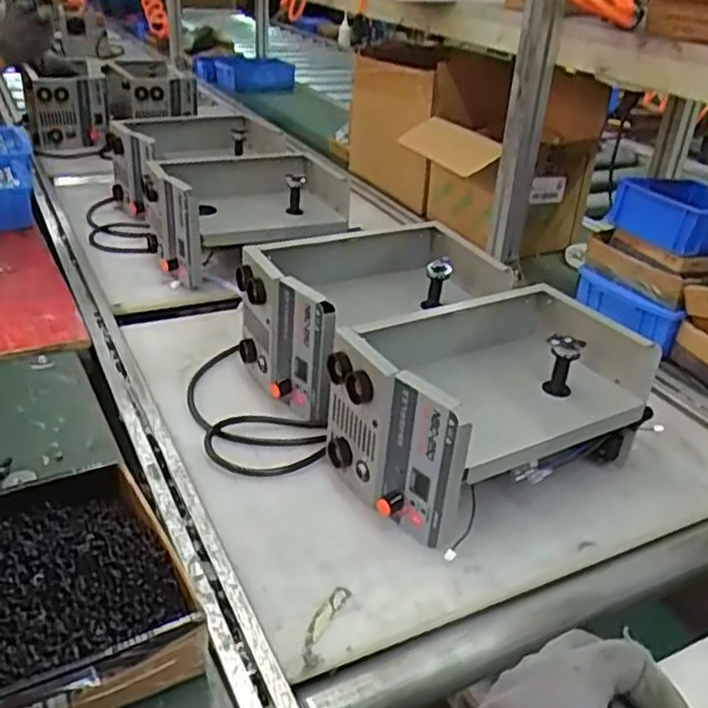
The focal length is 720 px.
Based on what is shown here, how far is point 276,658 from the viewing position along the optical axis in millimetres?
550

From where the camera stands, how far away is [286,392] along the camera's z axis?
82.9 cm

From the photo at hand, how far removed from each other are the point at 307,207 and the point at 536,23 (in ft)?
1.45

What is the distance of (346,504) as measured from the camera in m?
0.70

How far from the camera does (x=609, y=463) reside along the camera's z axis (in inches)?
31.04

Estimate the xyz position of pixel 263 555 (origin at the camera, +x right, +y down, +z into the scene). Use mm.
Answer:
(-80, 177, 635)

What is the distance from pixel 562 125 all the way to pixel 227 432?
0.75m

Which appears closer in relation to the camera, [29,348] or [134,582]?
[134,582]

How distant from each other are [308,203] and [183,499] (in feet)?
2.11

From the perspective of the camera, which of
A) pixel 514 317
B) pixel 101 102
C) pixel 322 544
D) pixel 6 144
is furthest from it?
pixel 101 102

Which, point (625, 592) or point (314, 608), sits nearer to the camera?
point (314, 608)

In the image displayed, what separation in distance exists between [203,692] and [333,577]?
15.2cm

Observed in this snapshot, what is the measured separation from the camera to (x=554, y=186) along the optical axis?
1245 mm

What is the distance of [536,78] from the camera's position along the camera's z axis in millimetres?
1060

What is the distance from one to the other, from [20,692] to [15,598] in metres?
0.10

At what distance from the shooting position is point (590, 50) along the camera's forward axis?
3.352ft

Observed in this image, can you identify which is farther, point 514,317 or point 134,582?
point 514,317

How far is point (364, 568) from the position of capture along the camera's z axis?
25.00 inches

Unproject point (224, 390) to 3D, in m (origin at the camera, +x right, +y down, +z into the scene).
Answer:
(-0.152, 0.044, 0.850)

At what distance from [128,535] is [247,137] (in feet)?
3.29

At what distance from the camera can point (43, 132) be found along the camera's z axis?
1.72m

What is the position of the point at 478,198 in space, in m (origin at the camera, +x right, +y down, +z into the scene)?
(0.212, -0.265, 1.228)

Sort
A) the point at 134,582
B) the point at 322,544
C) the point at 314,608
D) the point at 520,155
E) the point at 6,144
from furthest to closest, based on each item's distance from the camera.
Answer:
the point at 6,144
the point at 520,155
the point at 322,544
the point at 314,608
the point at 134,582
